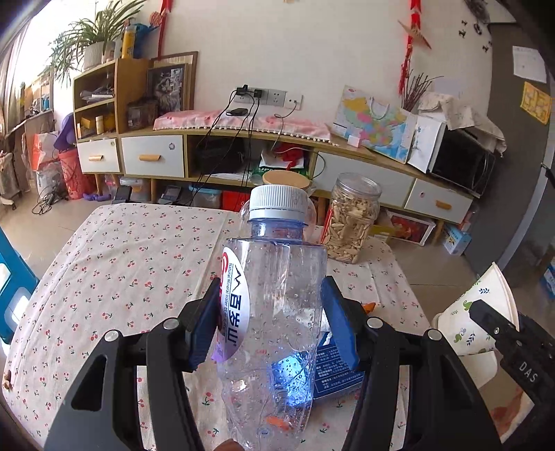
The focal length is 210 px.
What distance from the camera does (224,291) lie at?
9.6 cm

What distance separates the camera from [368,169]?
814 millimetres

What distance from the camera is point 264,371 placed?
0.280 ft

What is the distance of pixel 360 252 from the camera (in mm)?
423

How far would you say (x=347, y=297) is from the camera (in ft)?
1.081

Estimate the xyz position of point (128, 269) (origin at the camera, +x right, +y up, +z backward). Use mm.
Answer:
(-251, -69, -306)

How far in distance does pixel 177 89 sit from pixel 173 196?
59.2cm

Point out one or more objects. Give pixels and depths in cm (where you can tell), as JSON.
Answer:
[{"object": "blue packet", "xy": [335, 368], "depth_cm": 17.7}, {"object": "cup", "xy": [465, 323]}, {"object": "blue stool", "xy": [14, 295]}, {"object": "cherry-print table", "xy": [121, 278], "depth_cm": 28.9}]

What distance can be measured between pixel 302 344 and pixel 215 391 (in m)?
0.185

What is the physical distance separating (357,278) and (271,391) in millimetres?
322

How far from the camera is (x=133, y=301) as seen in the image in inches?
10.27

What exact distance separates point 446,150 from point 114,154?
1.576 meters

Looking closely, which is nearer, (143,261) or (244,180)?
(143,261)

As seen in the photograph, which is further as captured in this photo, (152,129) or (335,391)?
(152,129)

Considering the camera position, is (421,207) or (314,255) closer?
(314,255)

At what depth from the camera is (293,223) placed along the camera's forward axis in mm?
106

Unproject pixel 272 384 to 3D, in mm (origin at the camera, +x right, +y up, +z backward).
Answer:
(-1, -76, -85)

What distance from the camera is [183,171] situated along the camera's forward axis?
87.3 cm
